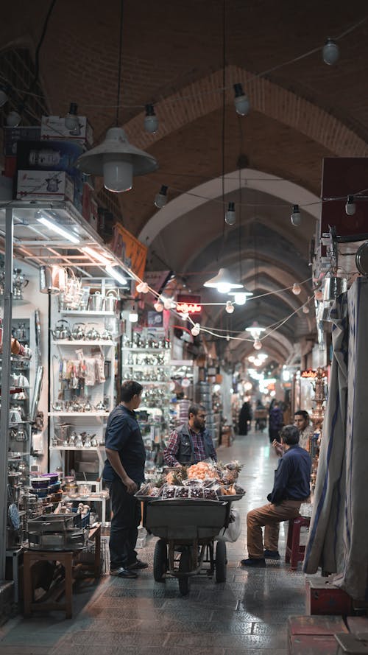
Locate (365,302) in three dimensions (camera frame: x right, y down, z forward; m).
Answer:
(0.73, -0.10, 2.86)

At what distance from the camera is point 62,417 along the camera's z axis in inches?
306

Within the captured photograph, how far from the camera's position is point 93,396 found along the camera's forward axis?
7.89 m

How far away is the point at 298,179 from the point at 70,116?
7822 mm

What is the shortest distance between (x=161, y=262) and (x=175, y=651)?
36.0 ft

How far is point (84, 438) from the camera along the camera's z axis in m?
7.68

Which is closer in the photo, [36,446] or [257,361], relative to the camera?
[36,446]

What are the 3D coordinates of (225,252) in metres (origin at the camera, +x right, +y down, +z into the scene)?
(1.10, -1.98, 18.94)

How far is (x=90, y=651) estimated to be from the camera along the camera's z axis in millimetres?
4328

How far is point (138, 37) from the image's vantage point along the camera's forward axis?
9695 mm

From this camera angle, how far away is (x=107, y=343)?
25.6 feet

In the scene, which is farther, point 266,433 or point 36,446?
point 266,433

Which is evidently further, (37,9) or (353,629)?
(37,9)

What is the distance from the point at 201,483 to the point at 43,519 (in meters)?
1.32

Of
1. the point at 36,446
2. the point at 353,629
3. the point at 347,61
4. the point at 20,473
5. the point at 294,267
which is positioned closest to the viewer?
the point at 353,629

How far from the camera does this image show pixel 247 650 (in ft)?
14.2

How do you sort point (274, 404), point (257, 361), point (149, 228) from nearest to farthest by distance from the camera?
1. point (149, 228)
2. point (274, 404)
3. point (257, 361)

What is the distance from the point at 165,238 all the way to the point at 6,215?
32.5ft

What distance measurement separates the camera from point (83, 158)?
14.9ft

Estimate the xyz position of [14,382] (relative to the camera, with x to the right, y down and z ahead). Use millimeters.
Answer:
(-1572, 511, 6637)

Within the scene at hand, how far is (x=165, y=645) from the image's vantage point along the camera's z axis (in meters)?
4.43

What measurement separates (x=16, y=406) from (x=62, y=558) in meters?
2.44

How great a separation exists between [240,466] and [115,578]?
1.43 m
